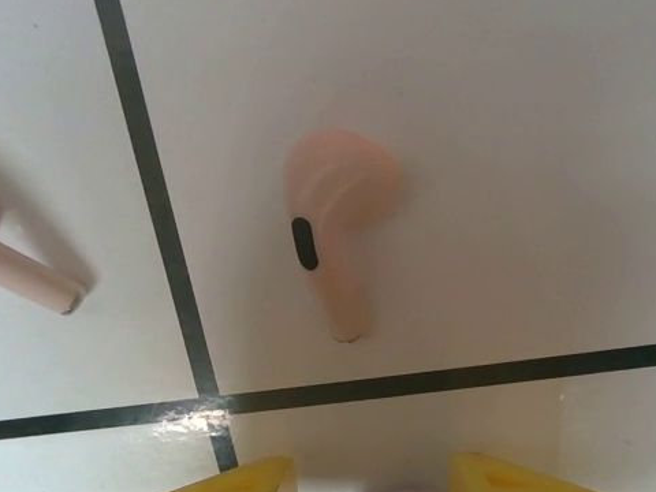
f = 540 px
- line length the point at [69, 271] to the pale pink earbud near [339, 209] (metres): 0.050
- depth to the pale pink earbud near [339, 209] (metres): 0.079
- true distance the point at [398, 315] to the point at [580, 395] (metres): 0.034
- the point at [492, 59] depth estimate (metres): 0.079
